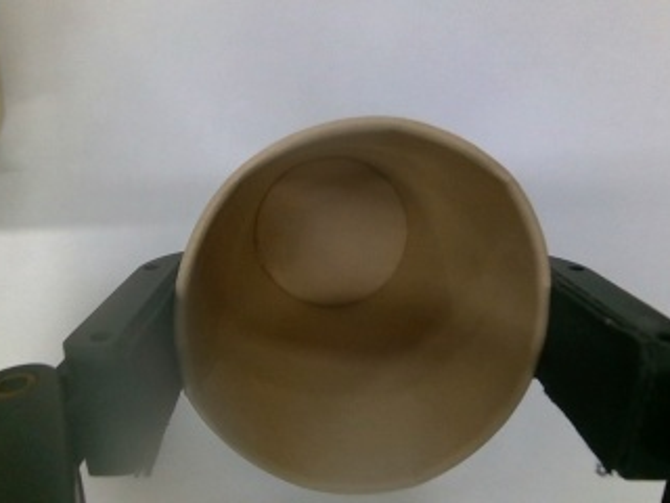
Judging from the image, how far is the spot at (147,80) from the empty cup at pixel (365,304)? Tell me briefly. They're about 157 mm apart.
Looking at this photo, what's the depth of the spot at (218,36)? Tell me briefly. It's about 217 mm away.
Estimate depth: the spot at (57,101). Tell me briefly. I'd say 220 mm.
